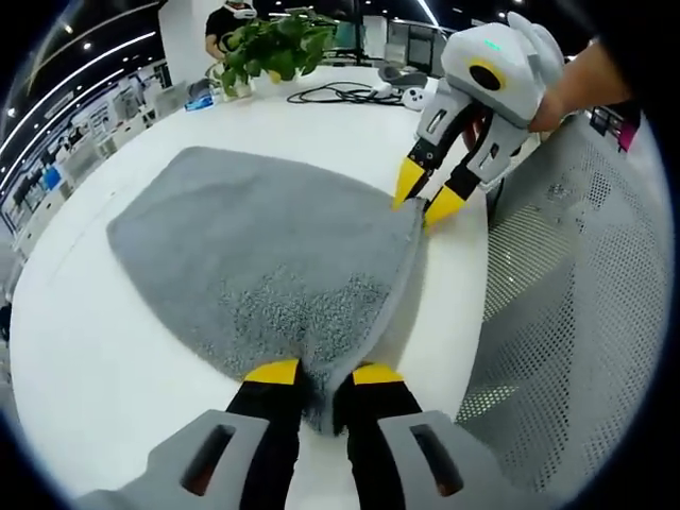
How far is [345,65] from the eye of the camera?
1.244 meters

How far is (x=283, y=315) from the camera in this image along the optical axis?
0.131 m

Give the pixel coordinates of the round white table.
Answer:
[96,361]

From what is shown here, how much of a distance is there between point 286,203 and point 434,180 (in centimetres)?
17.5

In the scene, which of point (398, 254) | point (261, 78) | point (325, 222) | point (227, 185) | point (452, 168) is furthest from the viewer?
point (261, 78)

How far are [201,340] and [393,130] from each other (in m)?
0.395

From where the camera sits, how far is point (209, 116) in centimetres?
48.5

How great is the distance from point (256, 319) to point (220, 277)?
0.046 metres

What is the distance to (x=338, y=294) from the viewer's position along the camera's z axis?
13.4 centimetres

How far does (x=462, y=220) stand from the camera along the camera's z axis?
200 millimetres

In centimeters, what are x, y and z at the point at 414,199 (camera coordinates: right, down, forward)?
(7.3, -5.3, 18.6)

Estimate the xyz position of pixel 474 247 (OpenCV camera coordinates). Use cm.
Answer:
(13.1, -1.1, 17.9)

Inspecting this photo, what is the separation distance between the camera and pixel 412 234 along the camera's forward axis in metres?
0.165

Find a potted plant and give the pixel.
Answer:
(278, 43)

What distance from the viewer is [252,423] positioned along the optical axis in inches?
2.10

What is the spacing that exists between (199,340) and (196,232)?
10.1cm

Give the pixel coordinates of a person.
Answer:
(228,19)

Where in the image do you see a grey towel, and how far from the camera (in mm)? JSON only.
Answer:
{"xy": [266, 255], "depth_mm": 163}

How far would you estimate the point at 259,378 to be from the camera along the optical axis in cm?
8.4

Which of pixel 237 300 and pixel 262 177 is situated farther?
pixel 262 177

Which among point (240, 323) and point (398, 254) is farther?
point (398, 254)
